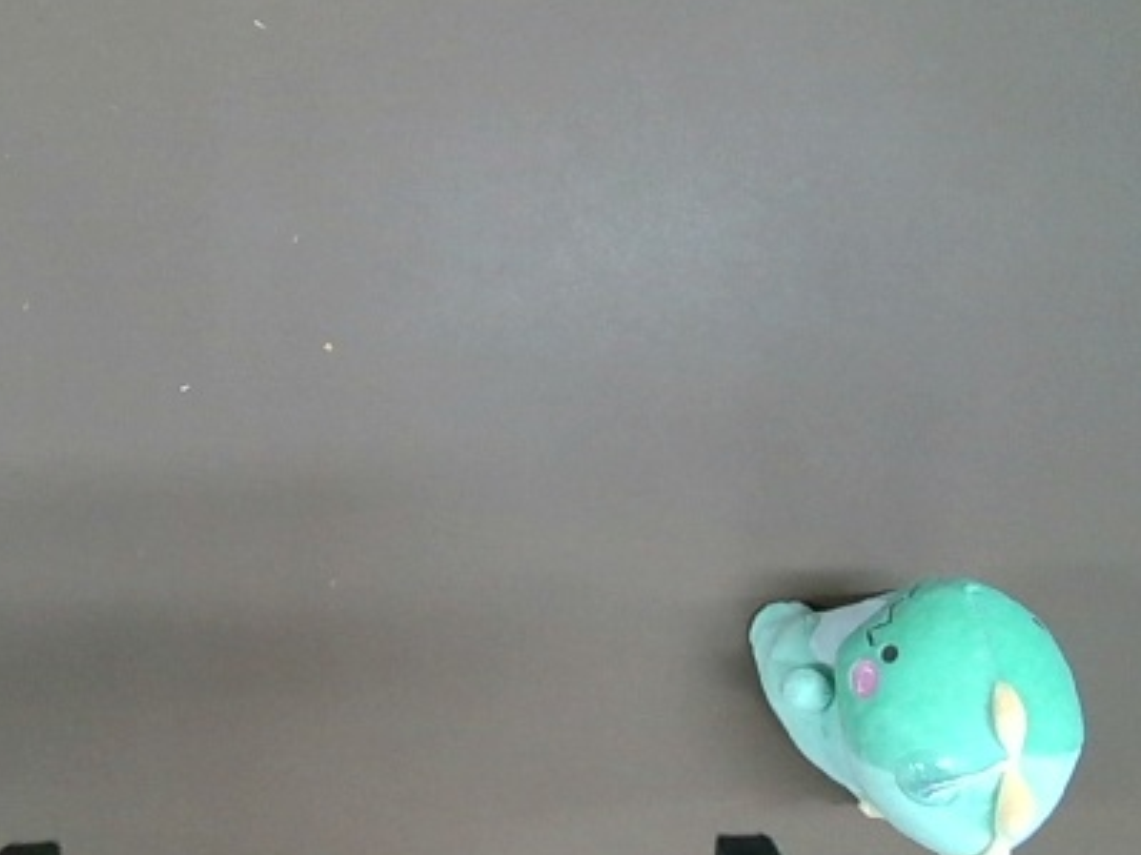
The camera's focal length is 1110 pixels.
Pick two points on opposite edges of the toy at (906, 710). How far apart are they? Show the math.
Actual size ≈ 11.7 cm
Endpoints: (847, 787), (998, 593)
Apparent size = √((998 - 847)² + (787 - 593)²) = 246 px
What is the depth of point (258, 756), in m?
0.64
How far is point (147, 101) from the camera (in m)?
0.60
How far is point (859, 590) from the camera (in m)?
0.64
